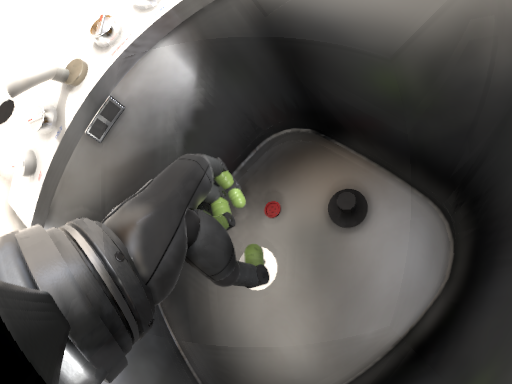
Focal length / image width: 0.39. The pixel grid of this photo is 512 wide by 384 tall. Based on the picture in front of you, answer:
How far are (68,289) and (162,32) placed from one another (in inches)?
10.64

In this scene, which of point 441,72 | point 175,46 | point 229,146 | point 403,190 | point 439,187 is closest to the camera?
point 441,72

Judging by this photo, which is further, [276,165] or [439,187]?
[276,165]

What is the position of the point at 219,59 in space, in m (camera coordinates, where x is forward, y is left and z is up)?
(0.231, 0.051, 0.185)

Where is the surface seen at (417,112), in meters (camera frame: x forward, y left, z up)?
(0.124, -0.143, 0.070)

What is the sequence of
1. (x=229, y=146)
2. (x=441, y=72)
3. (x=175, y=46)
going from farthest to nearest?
1. (x=229, y=146)
2. (x=175, y=46)
3. (x=441, y=72)

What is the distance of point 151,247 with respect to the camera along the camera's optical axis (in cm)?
6.8

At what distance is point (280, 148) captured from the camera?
355 mm

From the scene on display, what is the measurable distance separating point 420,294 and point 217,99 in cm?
39.1

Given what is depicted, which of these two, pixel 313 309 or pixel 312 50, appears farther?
pixel 313 309

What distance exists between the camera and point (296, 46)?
174 mm

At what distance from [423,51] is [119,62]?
0.301 metres

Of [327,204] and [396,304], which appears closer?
[396,304]

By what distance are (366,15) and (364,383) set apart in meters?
0.341

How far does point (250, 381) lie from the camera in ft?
0.659

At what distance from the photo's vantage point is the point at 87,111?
17.1cm

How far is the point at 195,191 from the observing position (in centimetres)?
10.8

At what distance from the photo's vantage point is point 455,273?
0.430 feet

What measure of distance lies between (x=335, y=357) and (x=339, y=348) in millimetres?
14

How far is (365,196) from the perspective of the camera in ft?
0.810

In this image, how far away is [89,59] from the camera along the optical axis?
0.562 feet

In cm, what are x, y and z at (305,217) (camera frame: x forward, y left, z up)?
(28.0, -7.2, -3.7)

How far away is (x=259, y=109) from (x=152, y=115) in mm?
175
